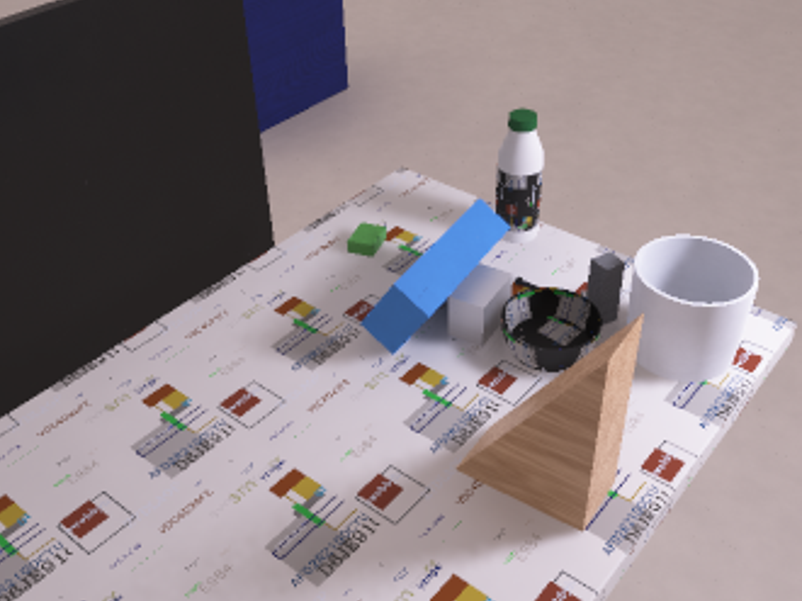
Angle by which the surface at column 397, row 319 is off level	90°
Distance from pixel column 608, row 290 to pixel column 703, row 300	10 cm
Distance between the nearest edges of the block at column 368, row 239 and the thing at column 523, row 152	12 cm
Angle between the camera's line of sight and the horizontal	38°
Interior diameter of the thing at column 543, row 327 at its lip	9 cm
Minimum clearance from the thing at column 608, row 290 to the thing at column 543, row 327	1 cm
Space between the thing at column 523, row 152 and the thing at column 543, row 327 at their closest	13 cm
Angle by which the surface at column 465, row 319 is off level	90°
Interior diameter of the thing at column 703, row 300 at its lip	10 cm
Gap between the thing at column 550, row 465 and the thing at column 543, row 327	8 cm
